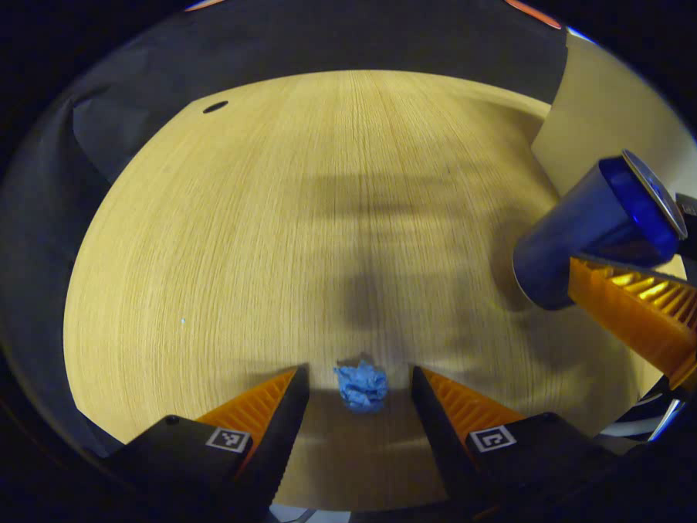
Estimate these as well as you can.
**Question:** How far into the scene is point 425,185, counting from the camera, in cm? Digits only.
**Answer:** 20.3

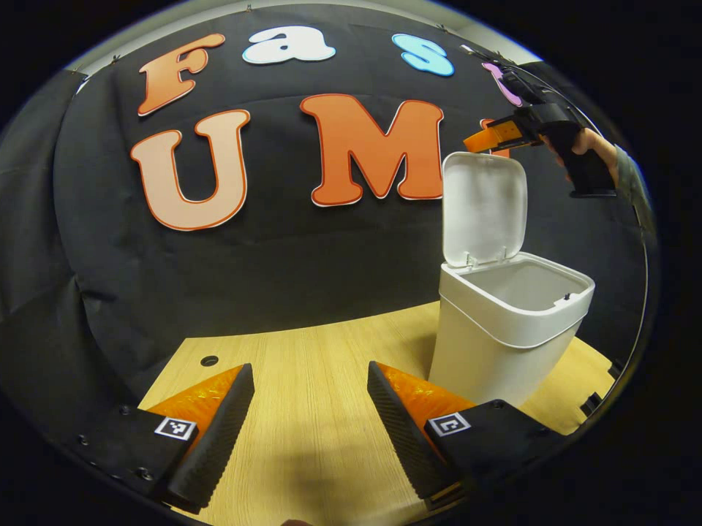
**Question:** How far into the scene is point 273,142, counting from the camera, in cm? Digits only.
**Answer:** 41.7

